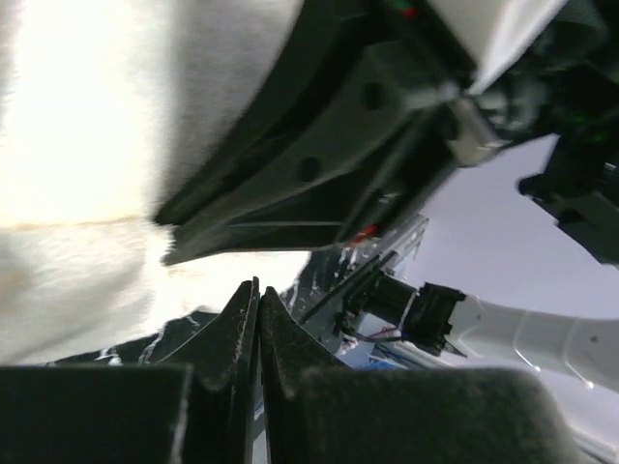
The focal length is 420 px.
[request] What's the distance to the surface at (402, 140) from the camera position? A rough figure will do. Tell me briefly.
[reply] 127 millimeters, roughly.
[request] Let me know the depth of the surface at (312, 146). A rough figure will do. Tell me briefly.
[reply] 138 millimeters or so.
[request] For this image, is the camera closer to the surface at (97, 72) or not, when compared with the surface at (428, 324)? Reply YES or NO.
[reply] YES.
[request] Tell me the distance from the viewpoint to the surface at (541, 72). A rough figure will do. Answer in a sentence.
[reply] It's roughly 162 millimeters from the lens.
